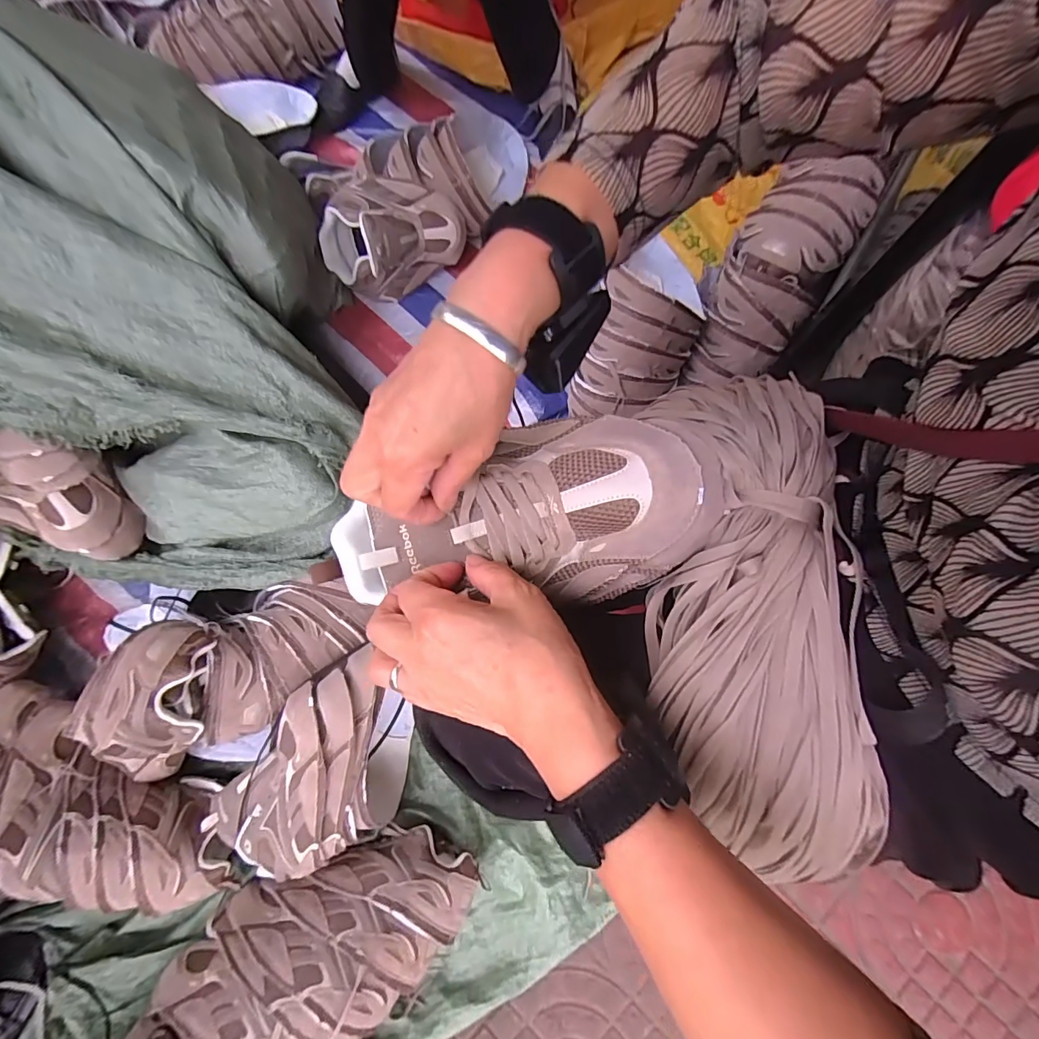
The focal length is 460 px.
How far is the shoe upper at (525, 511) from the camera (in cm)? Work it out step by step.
Edge pixels: (343, 516), (722, 511)
True size ≈ 26.9 cm
Size in pixels = √((722 - 343)² + (516 - 511)²) = 379 px
Distance = focal length × true size / size in pixels = 460 × 26.9 / 379 = 32.6 cm
